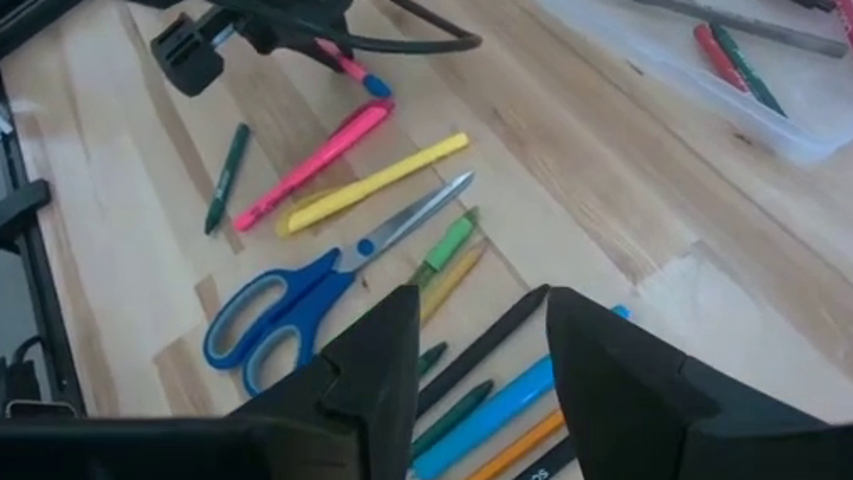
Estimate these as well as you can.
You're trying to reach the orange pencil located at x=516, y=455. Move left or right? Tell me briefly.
It's right for the orange pencil located at x=516, y=455.
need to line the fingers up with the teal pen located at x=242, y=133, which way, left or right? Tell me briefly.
Left, I think.
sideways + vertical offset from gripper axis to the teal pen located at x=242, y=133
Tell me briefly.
Move 15.3 centimeters to the left and 3.1 centimeters down.
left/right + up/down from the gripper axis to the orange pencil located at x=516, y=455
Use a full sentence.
The gripper should go 3.0 centimeters to the right and 15.0 centimeters down.
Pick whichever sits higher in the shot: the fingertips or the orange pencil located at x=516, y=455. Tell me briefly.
In the shot, the fingertips appear higher than the orange pencil located at x=516, y=455.
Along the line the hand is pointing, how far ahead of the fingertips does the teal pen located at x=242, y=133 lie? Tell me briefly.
That'd be 30.8 centimeters.
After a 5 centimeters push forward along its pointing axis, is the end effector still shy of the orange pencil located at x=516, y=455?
yes
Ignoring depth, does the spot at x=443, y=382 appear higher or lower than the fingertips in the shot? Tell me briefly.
In the shot, the spot at x=443, y=382 appears lower than the fingertips.
